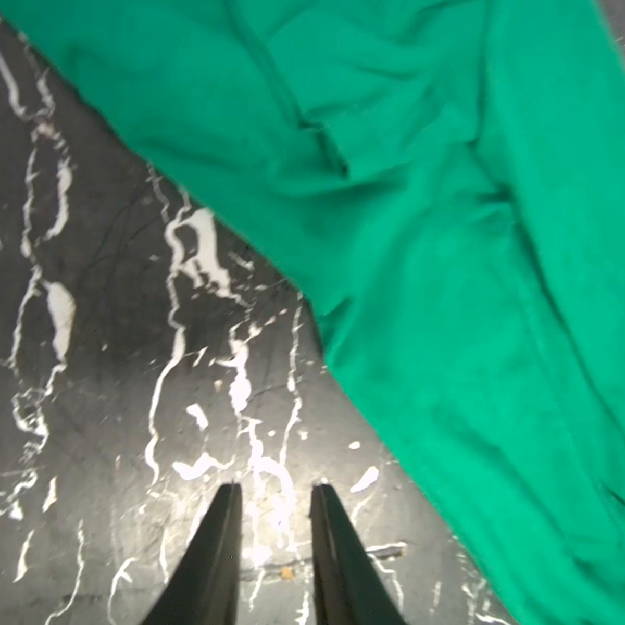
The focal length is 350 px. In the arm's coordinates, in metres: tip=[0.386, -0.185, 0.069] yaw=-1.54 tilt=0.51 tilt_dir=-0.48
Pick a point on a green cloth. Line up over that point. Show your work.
Green cloth: pixel (421, 146)
Spot straight below the gripper: (247, 429)
Error right in the picture ≈ 0.078 m
Error up in the picture ≈ 0.115 m
Picture right, in the arm's axes = (cos(yaw), sin(yaw)) = (cos(-1.54), sin(-1.54)) = (0.031, -1.000)
Picture up, in the arm's axes = (-sin(yaw), cos(yaw)) = (1.000, 0.031)
Move = error right * picture right + error up * picture up = 0.078 * (0.031, -1.000) + 0.115 * (1.000, 0.031) = (0.117, -0.074) m
Goal = tip + move = (0.386, -0.185) + (0.117, -0.074) = (0.503, -0.259) m
Length of the move = sqrt(0.117^2 + (-0.074)^2) = 0.138 m
Lined up already (within 0.02 m)? 0.138 >= 0.02, so no
